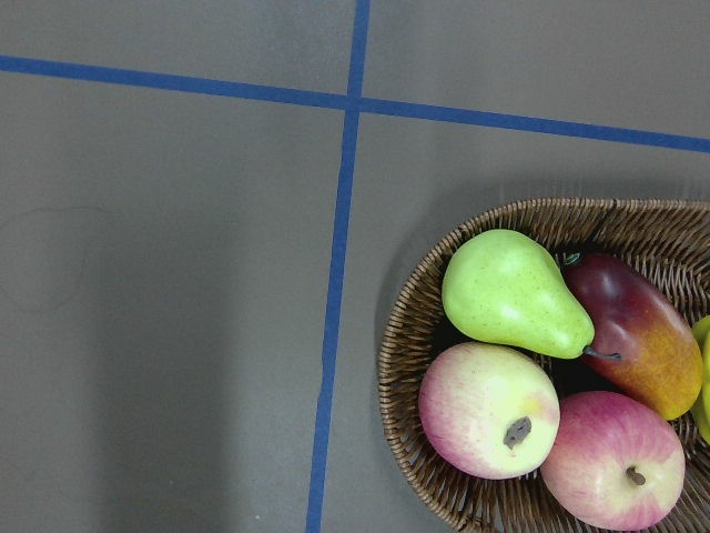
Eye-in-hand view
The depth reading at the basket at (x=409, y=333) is 0.340 metres.
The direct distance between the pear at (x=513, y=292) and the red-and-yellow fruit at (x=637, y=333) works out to 0.082 metres.
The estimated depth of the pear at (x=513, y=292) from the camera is 0.299 metres.
